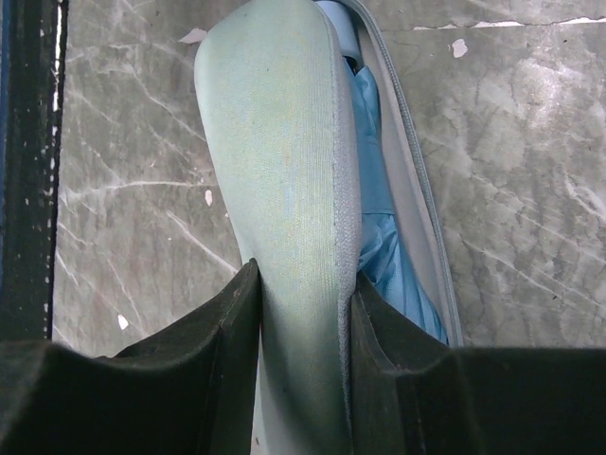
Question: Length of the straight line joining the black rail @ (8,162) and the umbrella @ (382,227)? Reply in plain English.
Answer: ~312 mm

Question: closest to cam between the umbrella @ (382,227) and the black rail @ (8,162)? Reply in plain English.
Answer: The umbrella sits closer.

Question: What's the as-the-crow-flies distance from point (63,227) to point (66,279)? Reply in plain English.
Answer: Around 36 mm.

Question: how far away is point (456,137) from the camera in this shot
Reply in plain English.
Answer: Maybe 164 mm.

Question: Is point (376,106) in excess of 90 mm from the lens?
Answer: yes

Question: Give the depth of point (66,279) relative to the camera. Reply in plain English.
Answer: The depth is 291 mm.

